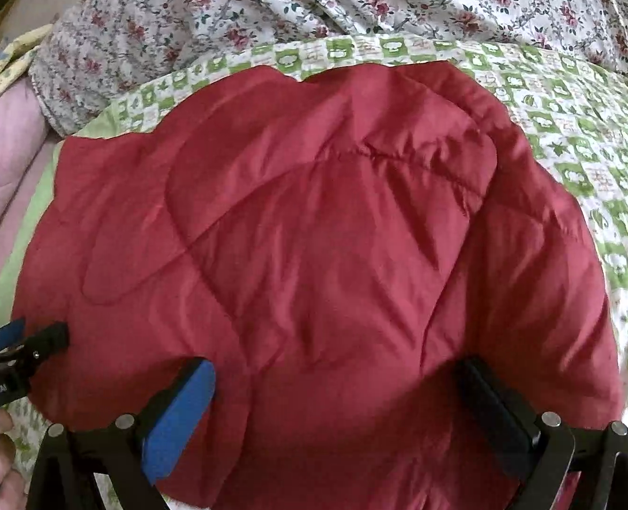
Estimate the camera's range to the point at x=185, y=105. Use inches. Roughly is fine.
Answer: roughly 8 inches
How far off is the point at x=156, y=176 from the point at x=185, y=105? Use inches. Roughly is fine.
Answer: roughly 3 inches
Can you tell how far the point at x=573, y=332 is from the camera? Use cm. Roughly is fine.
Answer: roughly 7 centimetres
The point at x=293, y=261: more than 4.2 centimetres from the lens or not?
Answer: yes
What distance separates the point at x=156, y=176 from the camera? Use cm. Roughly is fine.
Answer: roughly 15 centimetres
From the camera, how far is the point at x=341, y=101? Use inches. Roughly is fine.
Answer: roughly 6 inches
